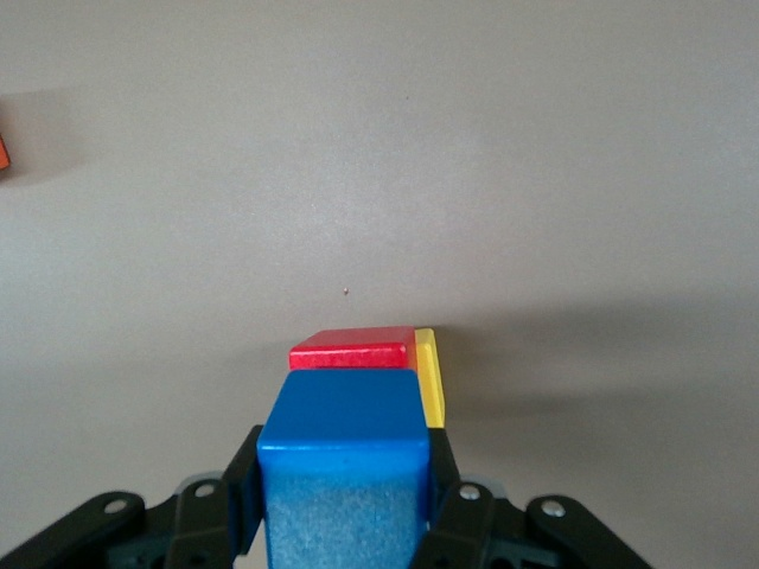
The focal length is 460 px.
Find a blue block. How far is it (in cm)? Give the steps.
Pixel: (344, 441)
Edges: (261, 468), (427, 468)
Size in pixels = 427 − 261 = 166 px
Real size ≈ 4.9 cm
Distance = focal length × real size / size in pixels = 460 × 4.9 / 166 = 13.6 cm
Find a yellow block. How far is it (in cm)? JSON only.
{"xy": [428, 366], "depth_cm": 23.1}
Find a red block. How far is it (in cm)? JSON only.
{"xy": [351, 346], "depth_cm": 18.7}
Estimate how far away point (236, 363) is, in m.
0.294
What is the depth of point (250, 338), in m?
0.291
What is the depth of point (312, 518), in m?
0.136
